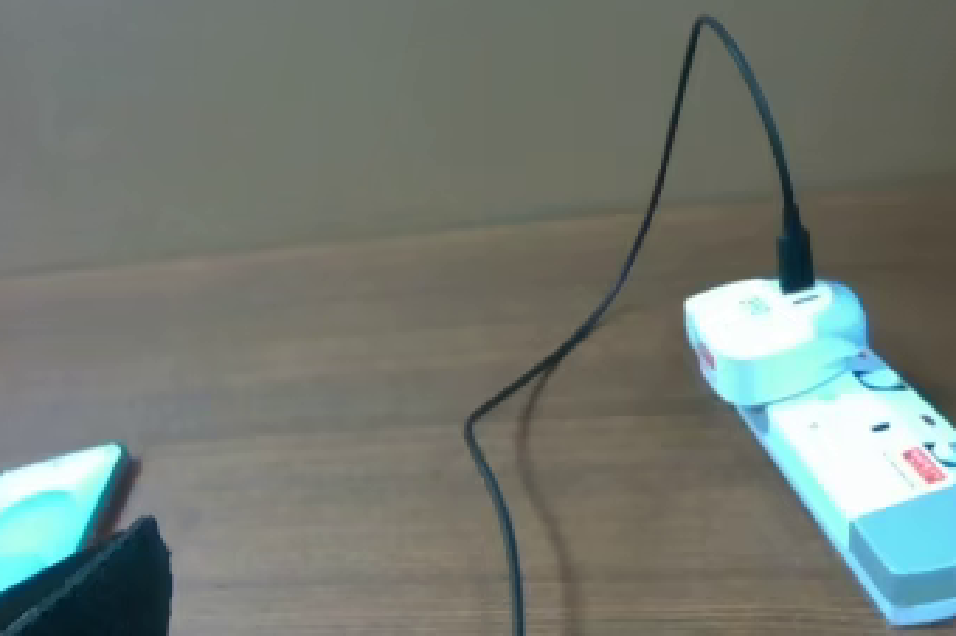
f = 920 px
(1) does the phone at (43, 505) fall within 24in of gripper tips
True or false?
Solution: True
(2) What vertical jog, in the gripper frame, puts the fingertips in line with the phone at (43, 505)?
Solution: 8.3in down
